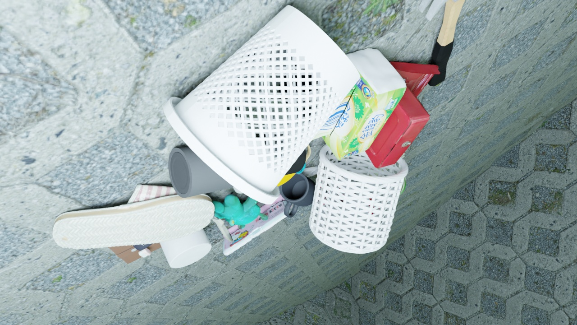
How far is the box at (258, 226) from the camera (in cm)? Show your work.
Edge pixels: (223, 244), (285, 203)
Physical size ≈ 19.4 cm
Size in pixels = √((285 - 223)² + (244 - 203)²) = 74 px
Focal length ≈ 410 px
Distance from the camera = focal length · physical size / size in pixels = 410 · 19.4 / 74 = 107.5 cm
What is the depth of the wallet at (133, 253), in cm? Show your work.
Edge pixels: (110, 249), (160, 245)
Physical size ≈ 10.6 cm
Size in pixels = √((160 - 110)² + (249 - 245)²) = 50 px
Distance from the camera = focal length · physical size / size in pixels = 410 · 10.6 / 50 = 86.9 cm
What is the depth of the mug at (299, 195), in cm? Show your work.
Edge pixels: (294, 175), (294, 215)
Physical size ≈ 9.4 cm
Size in pixels = 215 - 175 = 40 px
Distance from the camera = focal length · physical size / size in pixels = 410 · 9.4 / 40 = 96.3 cm
